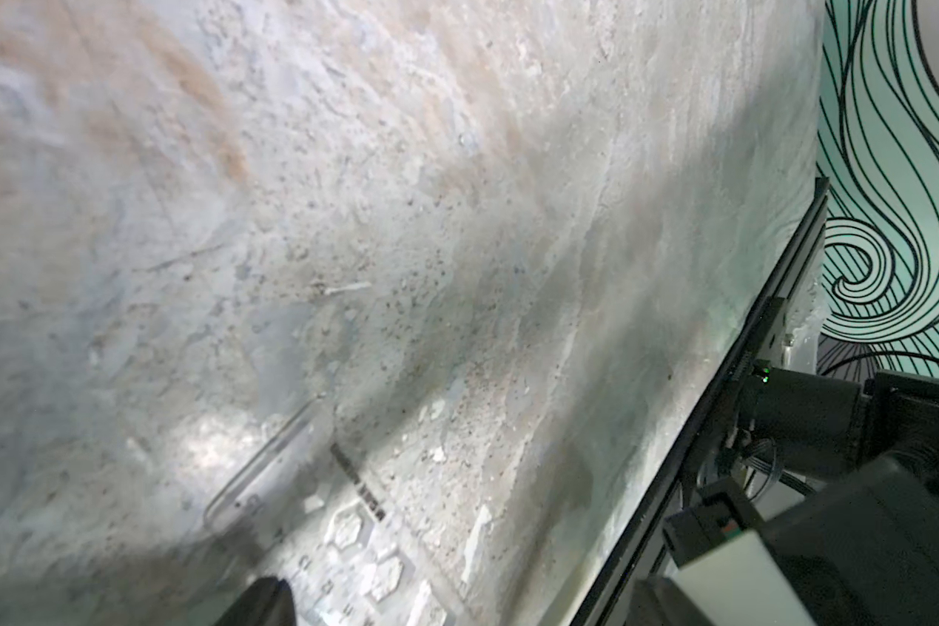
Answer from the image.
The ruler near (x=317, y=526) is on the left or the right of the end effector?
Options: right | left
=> left
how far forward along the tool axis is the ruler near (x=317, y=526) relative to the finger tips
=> 18 mm
